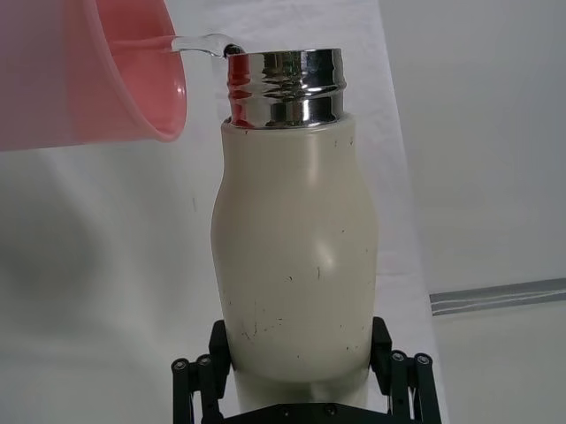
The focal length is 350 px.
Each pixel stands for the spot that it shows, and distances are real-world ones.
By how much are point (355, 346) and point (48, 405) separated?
0.474ft

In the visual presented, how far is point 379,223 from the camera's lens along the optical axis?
59.9 cm

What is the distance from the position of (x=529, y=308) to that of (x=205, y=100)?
2.700ft

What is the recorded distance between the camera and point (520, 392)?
77.4cm

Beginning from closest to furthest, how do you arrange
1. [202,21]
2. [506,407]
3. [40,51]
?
1. [40,51]
2. [202,21]
3. [506,407]

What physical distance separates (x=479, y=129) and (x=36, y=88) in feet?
2.784

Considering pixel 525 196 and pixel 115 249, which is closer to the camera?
pixel 115 249

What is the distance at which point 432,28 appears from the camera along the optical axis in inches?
28.65

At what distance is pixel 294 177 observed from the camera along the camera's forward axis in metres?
0.110

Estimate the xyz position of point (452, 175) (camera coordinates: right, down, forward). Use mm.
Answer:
(380, -97, 793)

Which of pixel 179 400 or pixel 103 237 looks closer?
pixel 179 400

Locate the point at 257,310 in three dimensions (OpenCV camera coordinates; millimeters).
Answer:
(-10, 34, 128)

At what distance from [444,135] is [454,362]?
51.8 centimetres

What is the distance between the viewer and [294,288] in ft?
0.391

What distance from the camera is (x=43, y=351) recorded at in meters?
0.163

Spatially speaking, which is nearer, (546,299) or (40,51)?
(40,51)

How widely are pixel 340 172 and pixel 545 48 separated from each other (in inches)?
34.02

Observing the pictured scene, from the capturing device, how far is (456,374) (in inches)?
31.02

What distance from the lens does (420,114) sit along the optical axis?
76.8cm

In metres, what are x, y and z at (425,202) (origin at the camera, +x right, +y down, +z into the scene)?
(0.324, -0.035, 0.807)

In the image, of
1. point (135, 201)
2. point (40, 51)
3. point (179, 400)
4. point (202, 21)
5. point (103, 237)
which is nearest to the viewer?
point (40, 51)

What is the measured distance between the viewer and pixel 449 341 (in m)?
0.797

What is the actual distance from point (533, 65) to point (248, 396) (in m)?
0.883
